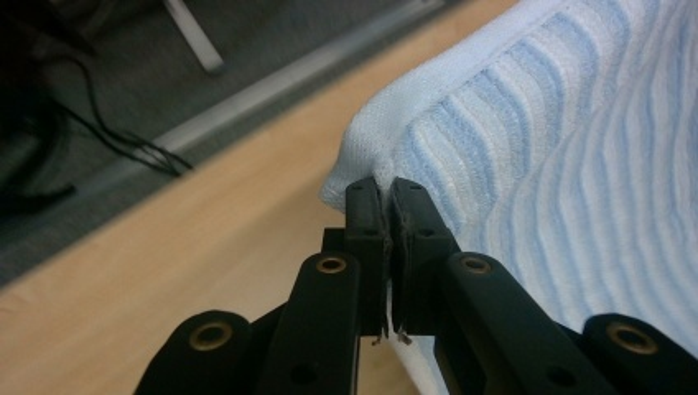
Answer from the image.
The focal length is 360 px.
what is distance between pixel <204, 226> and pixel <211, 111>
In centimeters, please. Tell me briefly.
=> Straight-line distance, pixel <204, 226> to pixel <211, 111>: 99.1 centimeters.
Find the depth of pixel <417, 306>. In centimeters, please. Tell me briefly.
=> Seen from the camera, pixel <417, 306> lies at a depth of 8.3 centimeters.
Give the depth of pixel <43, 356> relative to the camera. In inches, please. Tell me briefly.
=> The depth of pixel <43, 356> is 11.9 inches.
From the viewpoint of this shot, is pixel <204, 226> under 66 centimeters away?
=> Yes
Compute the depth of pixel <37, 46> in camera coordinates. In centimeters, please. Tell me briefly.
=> Relative to the camera, pixel <37, 46> sits at a depth of 132.1 centimeters.
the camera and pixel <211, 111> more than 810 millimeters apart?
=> Yes
